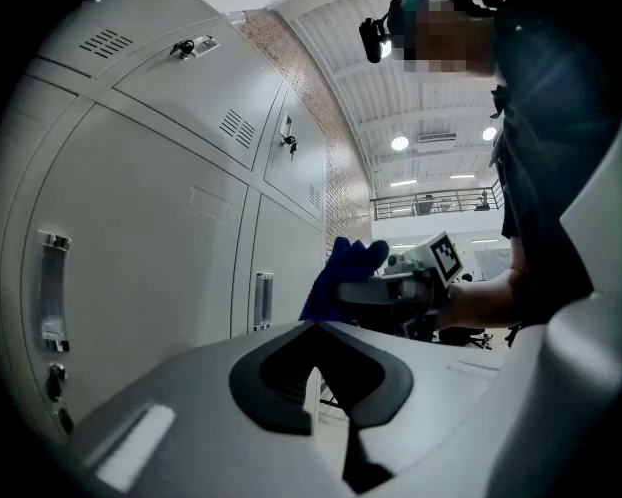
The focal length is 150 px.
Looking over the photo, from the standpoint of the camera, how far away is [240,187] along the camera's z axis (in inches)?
8.99

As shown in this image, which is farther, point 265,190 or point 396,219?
point 396,219

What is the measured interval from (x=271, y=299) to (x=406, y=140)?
220.64 inches

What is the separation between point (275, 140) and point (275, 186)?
5.00 inches

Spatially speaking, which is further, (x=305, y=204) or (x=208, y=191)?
(x=305, y=204)

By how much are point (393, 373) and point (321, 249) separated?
435mm

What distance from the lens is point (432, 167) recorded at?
154.43 inches

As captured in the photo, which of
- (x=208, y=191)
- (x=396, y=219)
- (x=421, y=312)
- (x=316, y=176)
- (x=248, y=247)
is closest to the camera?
(x=421, y=312)

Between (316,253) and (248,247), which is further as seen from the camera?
(316,253)

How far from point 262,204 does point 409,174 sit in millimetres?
6017

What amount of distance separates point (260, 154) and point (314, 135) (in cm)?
38.9

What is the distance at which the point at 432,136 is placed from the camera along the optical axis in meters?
3.162

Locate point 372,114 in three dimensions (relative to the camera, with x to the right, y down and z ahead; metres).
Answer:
(1.693, -3.778, 3.208)

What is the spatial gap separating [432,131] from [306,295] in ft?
19.010

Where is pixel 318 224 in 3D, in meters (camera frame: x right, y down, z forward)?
(0.024, -0.079, 0.478)

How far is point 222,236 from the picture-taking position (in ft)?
0.647

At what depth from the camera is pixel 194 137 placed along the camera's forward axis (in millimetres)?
154

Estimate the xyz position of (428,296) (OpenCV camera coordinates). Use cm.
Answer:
(14.4, 5.8, 15.2)

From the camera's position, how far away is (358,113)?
10.763 feet

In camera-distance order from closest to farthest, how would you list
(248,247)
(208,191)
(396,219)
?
(208,191) → (248,247) → (396,219)

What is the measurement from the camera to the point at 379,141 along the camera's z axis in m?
3.855

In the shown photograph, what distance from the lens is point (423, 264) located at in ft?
0.553

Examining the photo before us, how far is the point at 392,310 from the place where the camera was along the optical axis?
0.567ft
